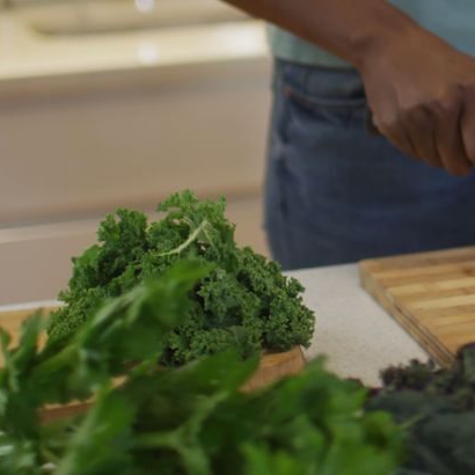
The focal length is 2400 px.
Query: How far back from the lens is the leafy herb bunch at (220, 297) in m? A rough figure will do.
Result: 1.5 m.
